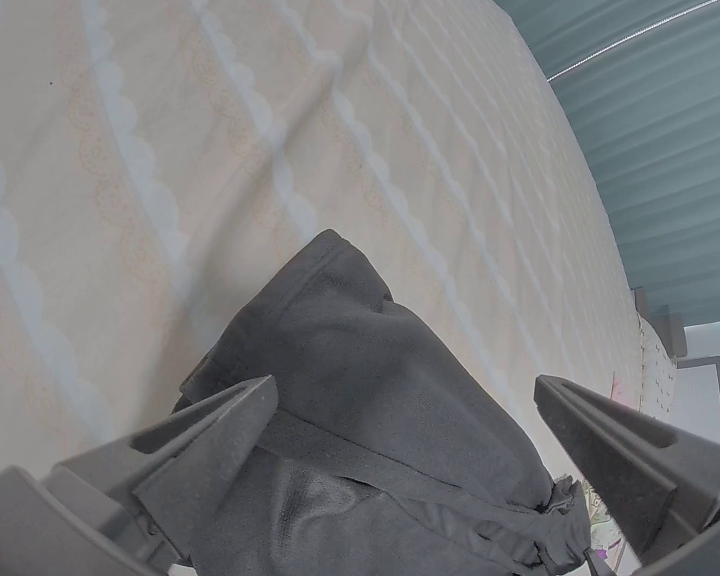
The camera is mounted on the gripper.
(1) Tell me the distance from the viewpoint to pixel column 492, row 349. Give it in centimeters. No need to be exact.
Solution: 26
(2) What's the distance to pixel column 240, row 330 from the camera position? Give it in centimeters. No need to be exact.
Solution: 12
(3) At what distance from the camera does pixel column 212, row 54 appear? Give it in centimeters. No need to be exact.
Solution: 13
